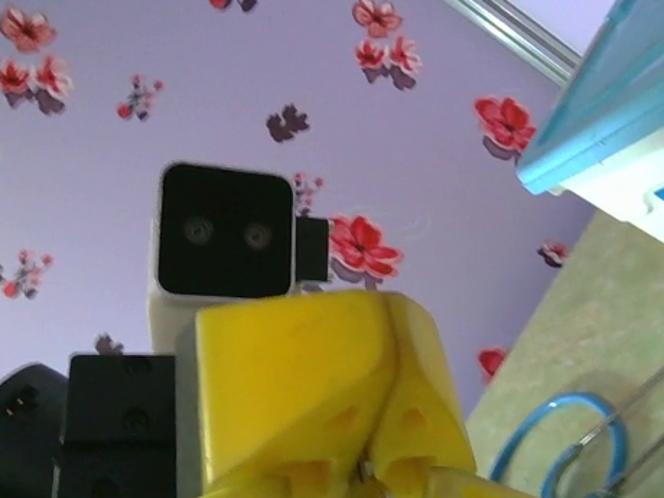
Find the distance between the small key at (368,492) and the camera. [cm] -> 9.0
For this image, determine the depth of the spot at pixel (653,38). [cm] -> 31.2
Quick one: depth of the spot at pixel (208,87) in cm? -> 75.8
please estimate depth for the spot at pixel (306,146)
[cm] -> 76.4
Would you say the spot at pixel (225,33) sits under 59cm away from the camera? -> nope
